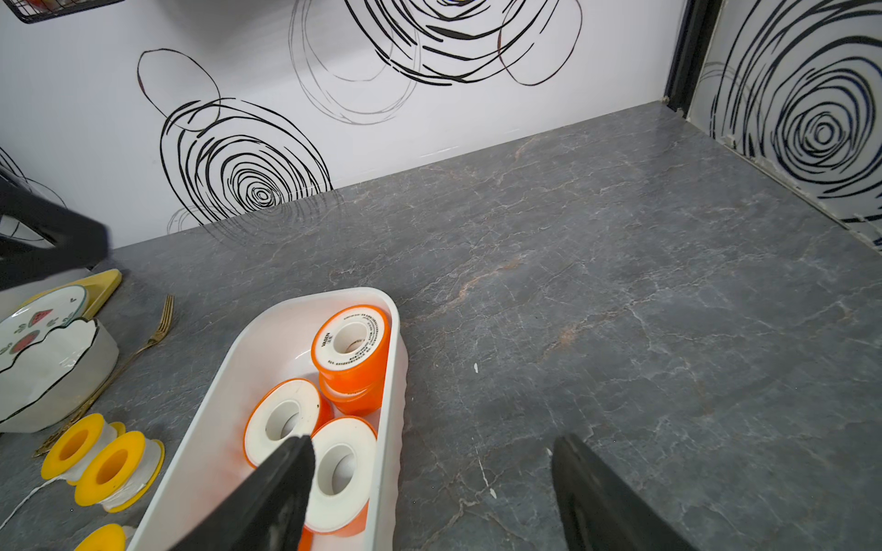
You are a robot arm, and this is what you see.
From the end effector fingertips to the orange spool at 350,343 it is 19 cm.
